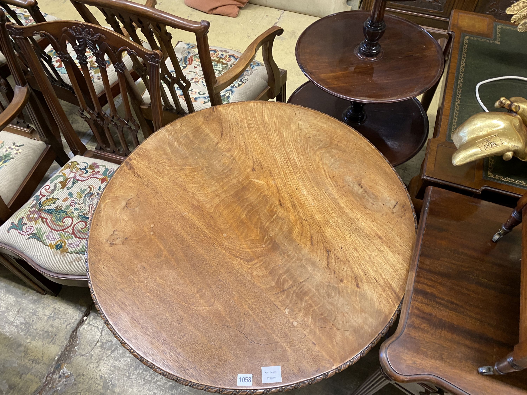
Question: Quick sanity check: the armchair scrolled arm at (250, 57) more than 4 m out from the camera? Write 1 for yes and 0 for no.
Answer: 0

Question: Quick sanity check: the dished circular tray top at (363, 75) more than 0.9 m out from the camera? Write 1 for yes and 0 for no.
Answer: 1

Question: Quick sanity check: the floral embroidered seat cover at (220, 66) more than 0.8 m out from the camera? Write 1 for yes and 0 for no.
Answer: 1

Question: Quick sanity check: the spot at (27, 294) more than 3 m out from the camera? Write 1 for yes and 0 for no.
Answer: 0

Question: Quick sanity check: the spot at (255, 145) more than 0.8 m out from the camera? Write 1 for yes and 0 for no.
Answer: 1

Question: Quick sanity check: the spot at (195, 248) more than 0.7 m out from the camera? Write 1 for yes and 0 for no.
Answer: 1

